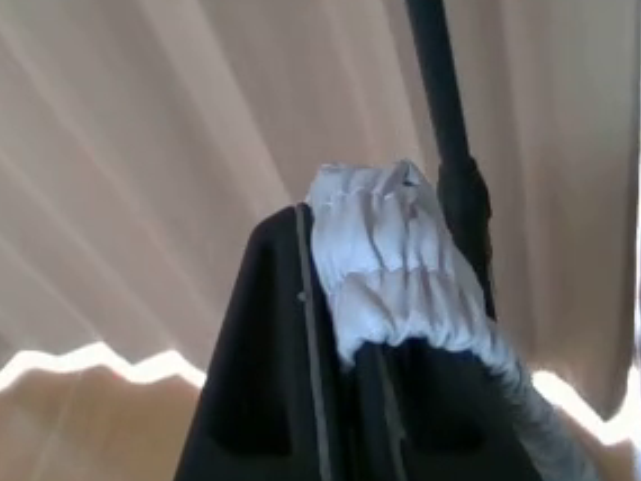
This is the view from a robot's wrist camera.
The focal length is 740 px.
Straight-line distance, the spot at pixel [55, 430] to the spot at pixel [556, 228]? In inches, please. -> about 46.2in
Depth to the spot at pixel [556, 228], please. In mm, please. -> about 888mm
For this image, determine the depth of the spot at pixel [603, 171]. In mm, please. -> about 796mm
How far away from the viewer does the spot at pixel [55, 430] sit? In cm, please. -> about 155.3cm
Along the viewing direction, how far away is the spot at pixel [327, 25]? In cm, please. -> about 72.9cm
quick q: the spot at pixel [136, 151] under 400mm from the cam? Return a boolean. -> false
